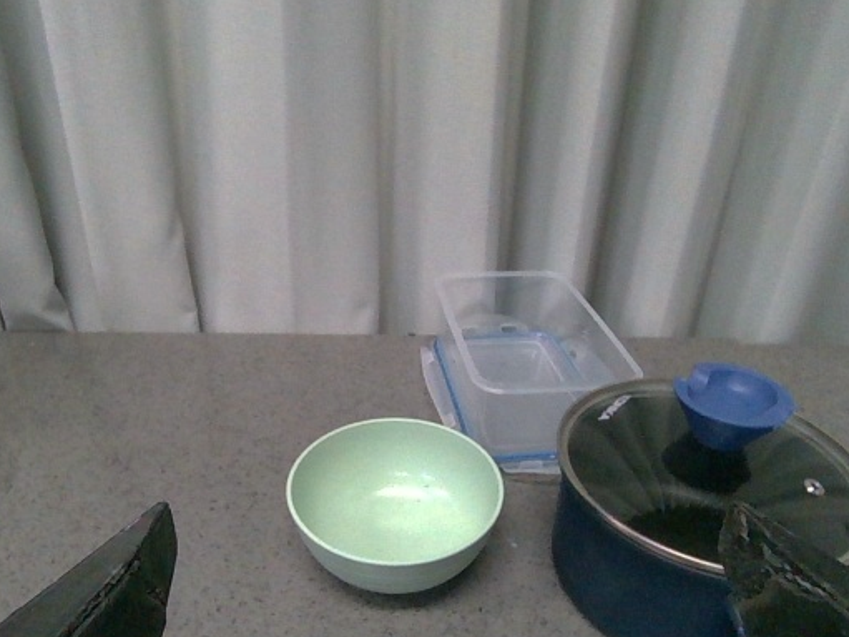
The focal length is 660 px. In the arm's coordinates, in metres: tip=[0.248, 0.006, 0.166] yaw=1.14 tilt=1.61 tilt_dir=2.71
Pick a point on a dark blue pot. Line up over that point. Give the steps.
Dark blue pot: pixel (680, 546)
Going straight down, the gripper lands: below the picture
Offset right in the picture ≈ 0.129 m
Offset up in the picture ≈ 0.160 m
Picture right, in the arm's axes = (cos(yaw), sin(yaw)) = (cos(1.14), sin(1.14)) = (0.418, 0.909)
Picture up, in the arm's axes = (-sin(yaw), cos(yaw)) = (-0.909, 0.418)
Move = offset right * picture right + offset up * picture up = 0.129 * (0.418, 0.909) + 0.160 * (-0.909, 0.418) = (-0.092, 0.184) m
Target = tip + move = (0.248, 0.006) + (-0.092, 0.184) = (0.156, 0.190) m
Distance to move = sqrt((-0.092)^2 + 0.184^2) = 0.206 m
Lined up before moving (within 0.02 m)? 0.206 >= 0.02, so no
